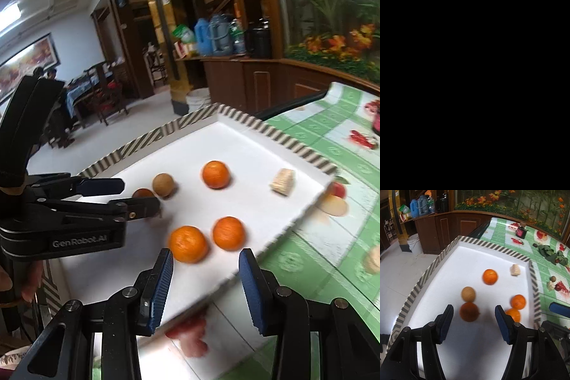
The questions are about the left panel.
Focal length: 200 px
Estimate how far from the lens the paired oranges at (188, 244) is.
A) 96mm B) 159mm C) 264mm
B
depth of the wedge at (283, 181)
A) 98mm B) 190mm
B
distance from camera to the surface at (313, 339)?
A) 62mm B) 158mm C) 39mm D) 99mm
D
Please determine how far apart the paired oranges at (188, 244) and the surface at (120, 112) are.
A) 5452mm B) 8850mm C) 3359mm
C
